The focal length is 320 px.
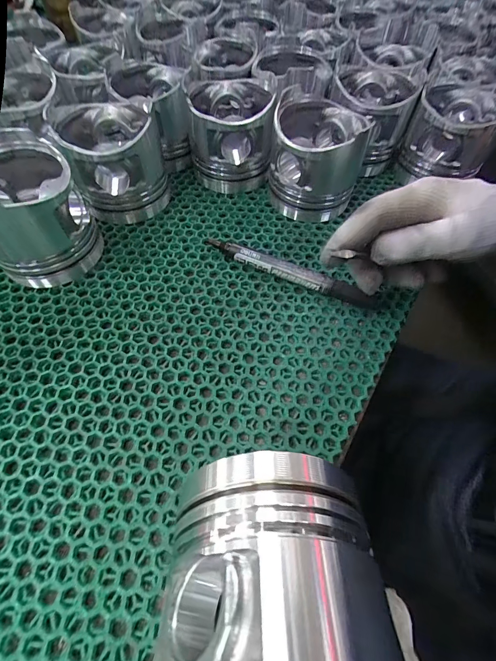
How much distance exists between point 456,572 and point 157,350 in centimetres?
28.0

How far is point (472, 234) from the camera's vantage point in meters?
0.203

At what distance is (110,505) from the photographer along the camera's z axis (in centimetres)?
20.2

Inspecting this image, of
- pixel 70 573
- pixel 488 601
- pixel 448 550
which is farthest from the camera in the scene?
pixel 448 550

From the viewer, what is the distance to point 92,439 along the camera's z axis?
222 millimetres

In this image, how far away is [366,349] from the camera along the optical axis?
0.871ft

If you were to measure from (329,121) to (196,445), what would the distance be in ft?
1.040

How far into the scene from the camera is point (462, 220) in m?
0.202

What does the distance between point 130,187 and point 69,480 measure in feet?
0.809

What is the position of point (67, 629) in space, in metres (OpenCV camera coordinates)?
(-0.097, 0.160, 0.172)

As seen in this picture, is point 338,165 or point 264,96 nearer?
point 338,165

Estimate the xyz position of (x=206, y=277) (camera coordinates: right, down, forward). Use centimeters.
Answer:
(-3.8, -4.8, 29.6)

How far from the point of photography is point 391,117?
324 millimetres

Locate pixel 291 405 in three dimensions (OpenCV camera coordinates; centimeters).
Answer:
(3.2, 5.6, 23.9)

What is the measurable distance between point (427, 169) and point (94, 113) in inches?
13.48

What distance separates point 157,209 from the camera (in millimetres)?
352

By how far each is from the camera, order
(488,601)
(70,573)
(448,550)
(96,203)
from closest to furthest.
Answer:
1. (70,573)
2. (488,601)
3. (448,550)
4. (96,203)

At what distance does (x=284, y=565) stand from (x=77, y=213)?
293 mm

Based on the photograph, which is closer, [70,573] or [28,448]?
[70,573]

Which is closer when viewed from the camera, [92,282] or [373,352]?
[373,352]

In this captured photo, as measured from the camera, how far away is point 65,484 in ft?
0.679

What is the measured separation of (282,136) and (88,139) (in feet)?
0.636

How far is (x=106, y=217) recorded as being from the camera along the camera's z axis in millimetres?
327
